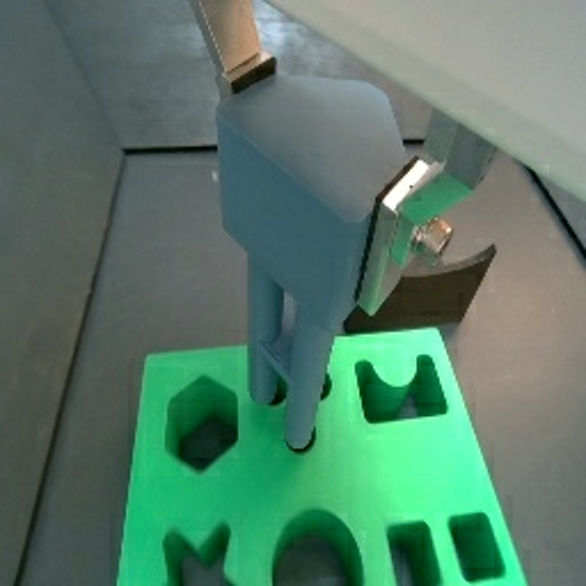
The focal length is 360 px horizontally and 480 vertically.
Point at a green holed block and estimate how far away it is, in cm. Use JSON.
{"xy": [394, 463], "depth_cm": 23.3}
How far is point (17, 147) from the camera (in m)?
0.311
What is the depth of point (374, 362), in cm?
27.0
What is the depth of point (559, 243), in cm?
41.1
